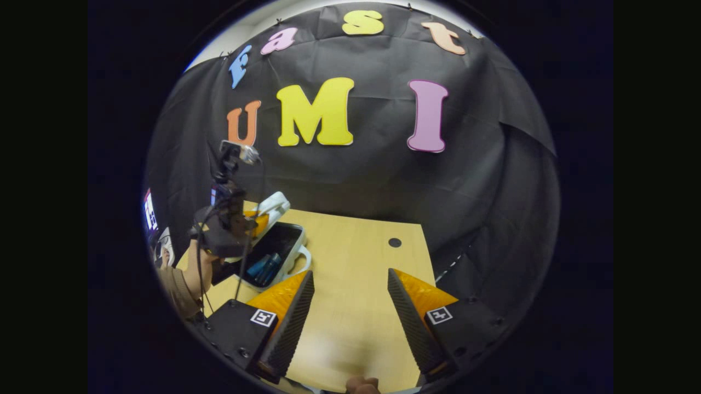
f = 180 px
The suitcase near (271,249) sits 0.618 m from the camera.
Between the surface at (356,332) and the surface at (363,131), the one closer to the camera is the surface at (356,332).
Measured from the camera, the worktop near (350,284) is 0.526 m away.
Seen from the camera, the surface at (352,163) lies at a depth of 0.692 m.
